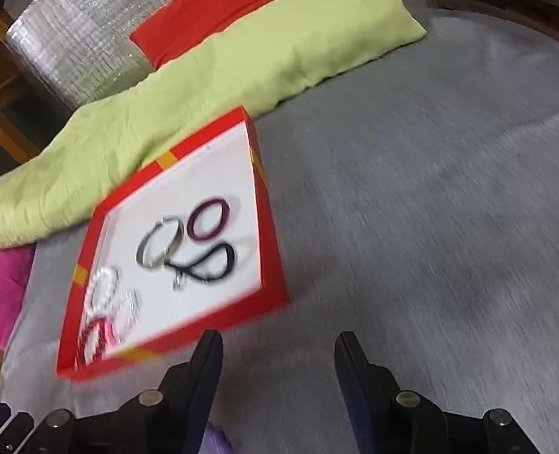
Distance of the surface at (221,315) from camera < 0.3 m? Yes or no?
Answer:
yes
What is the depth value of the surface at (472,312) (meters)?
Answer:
0.145 m
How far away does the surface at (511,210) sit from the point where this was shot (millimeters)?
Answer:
166 mm
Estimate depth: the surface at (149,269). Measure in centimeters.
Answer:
30.1 cm
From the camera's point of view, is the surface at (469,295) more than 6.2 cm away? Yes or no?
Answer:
yes
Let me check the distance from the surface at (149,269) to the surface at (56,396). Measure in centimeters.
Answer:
20.8 cm
